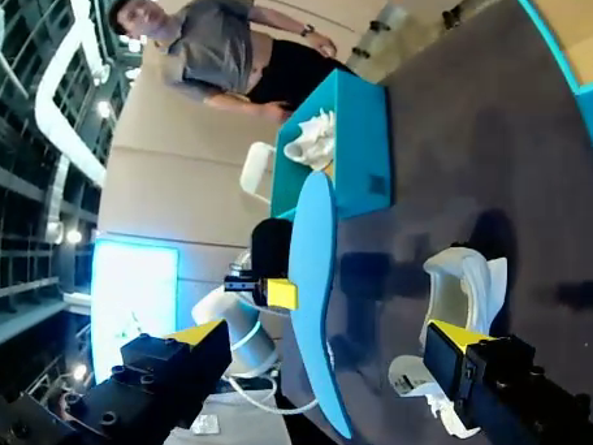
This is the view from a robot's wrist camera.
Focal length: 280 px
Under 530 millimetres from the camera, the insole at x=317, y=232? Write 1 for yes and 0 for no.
1
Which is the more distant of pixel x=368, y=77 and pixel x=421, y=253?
Pixel x=368, y=77.
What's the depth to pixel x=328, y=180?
About 221 millimetres.
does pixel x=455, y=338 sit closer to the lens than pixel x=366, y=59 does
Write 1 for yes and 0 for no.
1
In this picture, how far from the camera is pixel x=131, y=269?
About 1611 millimetres.
